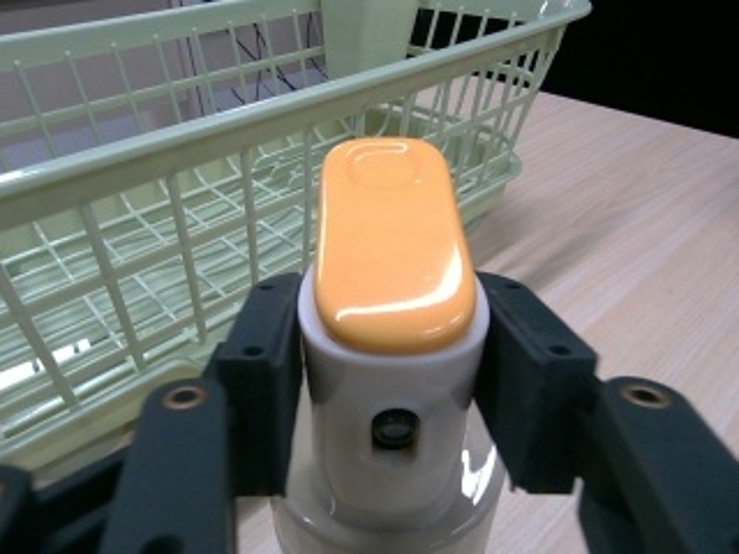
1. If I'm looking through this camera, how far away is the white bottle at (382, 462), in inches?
It's roughly 3.5 inches from the lens.
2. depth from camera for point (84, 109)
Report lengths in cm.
32.6 centimeters, roughly.
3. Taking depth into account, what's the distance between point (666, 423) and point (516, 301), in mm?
Just about 33 millimeters.
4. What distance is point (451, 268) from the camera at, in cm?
8.5 centimeters from the camera.
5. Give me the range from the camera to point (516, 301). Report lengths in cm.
Roughly 9.3 centimeters.
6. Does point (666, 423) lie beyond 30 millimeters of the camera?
yes
